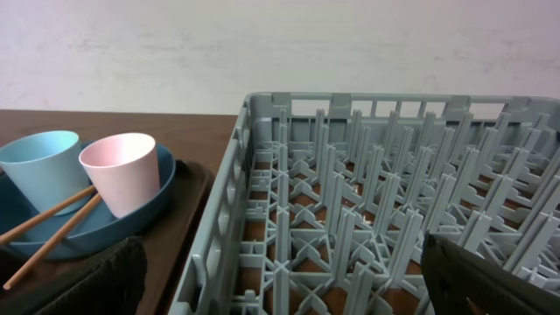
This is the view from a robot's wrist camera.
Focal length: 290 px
### A person stands in front of the camera, facing it. Which of their hands, right or left, is nearer to the pink cup?
right

### If a pan meant to centre the pink cup went the wrong way, which edge of the view would the pink cup drift toward, left or right?
left

### Which side should I shove the dark brown serving tray at (168, 235) from, right or left, so it slides out of the frame across the more distant side edge?
left

